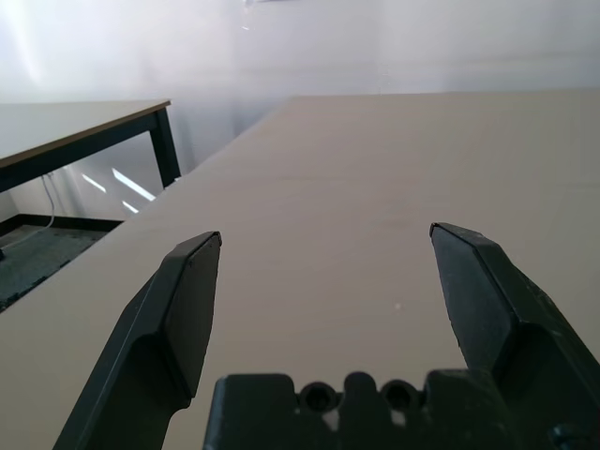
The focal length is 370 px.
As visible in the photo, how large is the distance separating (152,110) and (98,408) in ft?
3.971

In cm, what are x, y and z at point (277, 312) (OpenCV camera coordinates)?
(-1.6, 5.9, 25.2)

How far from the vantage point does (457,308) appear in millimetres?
100

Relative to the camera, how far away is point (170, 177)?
1.245 m

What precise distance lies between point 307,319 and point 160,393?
6.69 inches

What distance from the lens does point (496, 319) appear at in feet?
0.263

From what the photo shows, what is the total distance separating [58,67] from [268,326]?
5.989 ft

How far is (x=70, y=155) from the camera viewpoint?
2.972 feet

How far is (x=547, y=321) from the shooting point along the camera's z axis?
2.84 inches

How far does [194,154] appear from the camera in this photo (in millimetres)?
1695

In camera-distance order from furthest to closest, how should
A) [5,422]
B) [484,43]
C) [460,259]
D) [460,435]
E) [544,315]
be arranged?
1. [484,43]
2. [5,422]
3. [460,259]
4. [544,315]
5. [460,435]

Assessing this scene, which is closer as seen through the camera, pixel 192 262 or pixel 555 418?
pixel 555 418

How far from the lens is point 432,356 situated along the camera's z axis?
210 mm

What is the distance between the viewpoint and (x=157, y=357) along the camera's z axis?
0.079m

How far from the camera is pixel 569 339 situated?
2.69 inches

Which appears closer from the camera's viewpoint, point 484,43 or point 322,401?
point 322,401

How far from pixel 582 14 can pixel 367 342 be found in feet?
3.797

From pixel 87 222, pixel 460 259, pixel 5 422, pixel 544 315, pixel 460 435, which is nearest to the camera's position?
pixel 460 435

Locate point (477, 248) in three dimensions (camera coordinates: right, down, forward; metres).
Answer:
(0.045, 0.006, 0.095)

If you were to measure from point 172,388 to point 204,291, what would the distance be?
0.097 feet

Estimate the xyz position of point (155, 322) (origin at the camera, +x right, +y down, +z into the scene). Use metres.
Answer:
(-0.031, 0.021, 0.078)

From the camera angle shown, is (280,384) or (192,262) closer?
(280,384)

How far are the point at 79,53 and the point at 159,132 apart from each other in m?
0.709
